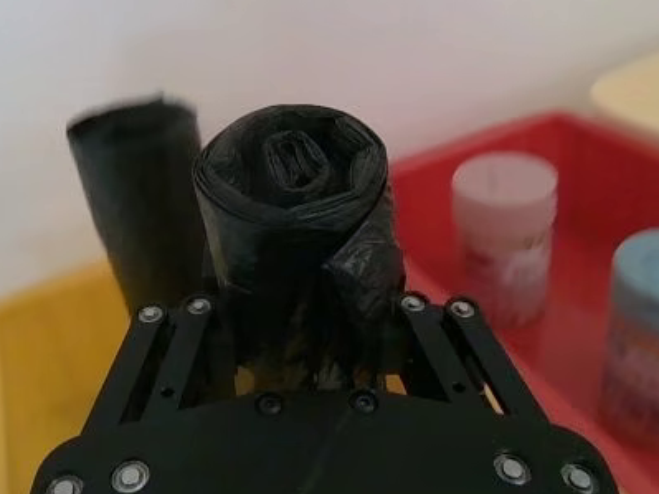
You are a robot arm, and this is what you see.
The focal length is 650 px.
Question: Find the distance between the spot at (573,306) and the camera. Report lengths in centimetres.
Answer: 39.3 centimetres

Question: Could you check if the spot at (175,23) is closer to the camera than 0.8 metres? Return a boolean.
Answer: True

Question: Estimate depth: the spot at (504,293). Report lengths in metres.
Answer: 0.361 metres

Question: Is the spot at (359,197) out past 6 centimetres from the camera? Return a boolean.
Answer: True

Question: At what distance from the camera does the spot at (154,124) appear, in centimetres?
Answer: 22.6 centimetres

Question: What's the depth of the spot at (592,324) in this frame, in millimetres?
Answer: 380 millimetres

